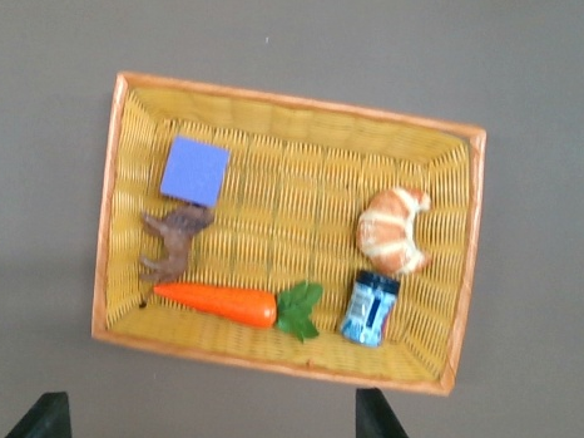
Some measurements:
### In a swap of the croissant and the purple cube @ (196, 165), is the purple cube @ (196, 165)'s trip across the image toward the right or left?
a: right
b: left
a

### Bucketing x into two bins where bin 0 is the left half, which does the croissant fall in, column 0 or column 1?
a: column 0
b: column 1
b

### Reading the image line by line, starting at the top like a page of text, which of the purple cube @ (196, 165) or the croissant comes earlier?
a: the purple cube
b: the croissant
a

### If an object sitting exactly at the photo's centre swapped places with the purple cube @ (196, 165), which way would that object move, right or left?
a: right
b: left
b

### If a horizontal line sweeps up the photo from its bottom edge, which would it touch first, the croissant or the purple cube @ (196, 165)?
a: the purple cube
b: the croissant
b

